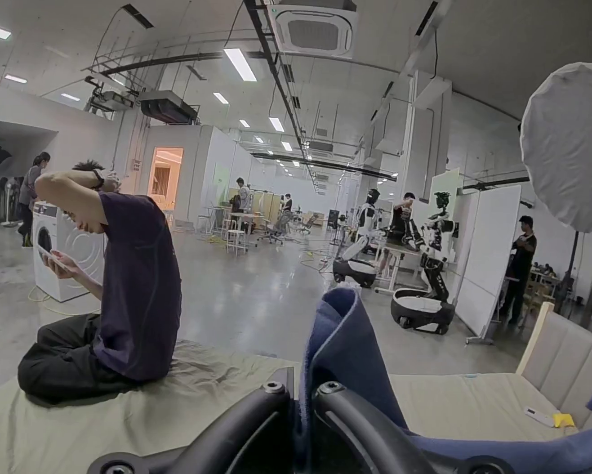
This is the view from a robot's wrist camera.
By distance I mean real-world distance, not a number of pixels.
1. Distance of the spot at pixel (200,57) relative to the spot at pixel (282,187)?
My estimate is 406.8 centimeters.
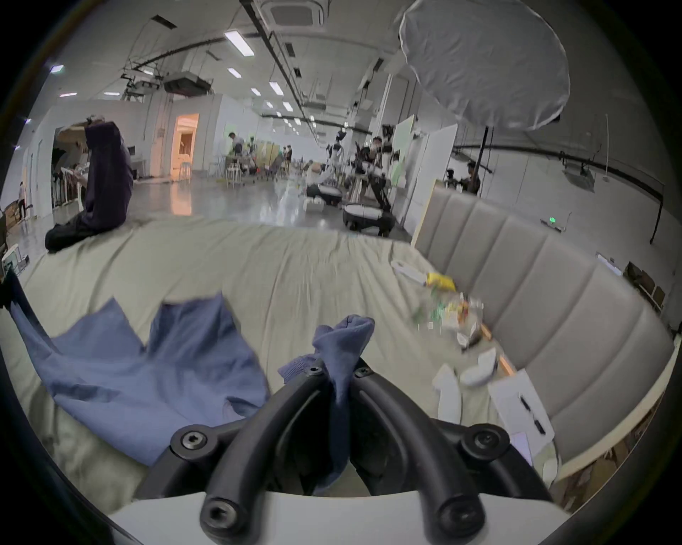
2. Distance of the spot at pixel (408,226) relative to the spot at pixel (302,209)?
My estimate is 181.2 centimeters.
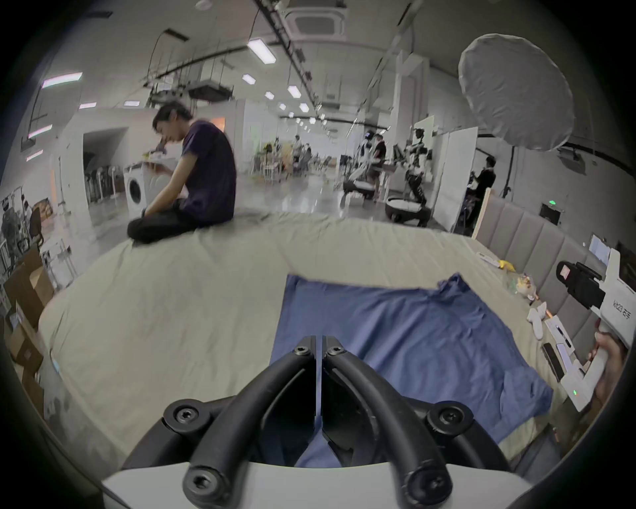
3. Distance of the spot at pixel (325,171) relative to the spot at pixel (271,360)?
My estimate is 655.2 centimeters.
